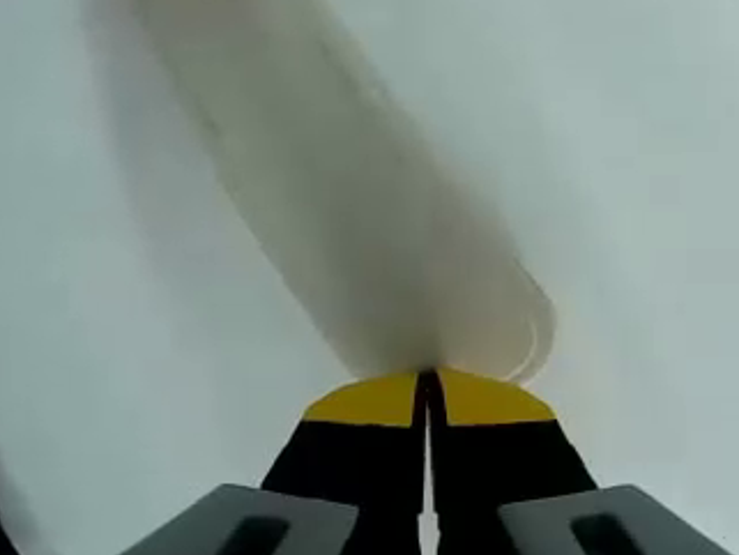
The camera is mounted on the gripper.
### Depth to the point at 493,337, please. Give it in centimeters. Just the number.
15.3

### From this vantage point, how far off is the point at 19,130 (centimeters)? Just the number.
18.4

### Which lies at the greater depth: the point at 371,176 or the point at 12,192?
point at 12,192

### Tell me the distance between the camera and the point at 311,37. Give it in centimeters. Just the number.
15.2

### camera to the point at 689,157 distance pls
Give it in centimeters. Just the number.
13.4

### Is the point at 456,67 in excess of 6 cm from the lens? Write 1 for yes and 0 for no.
1

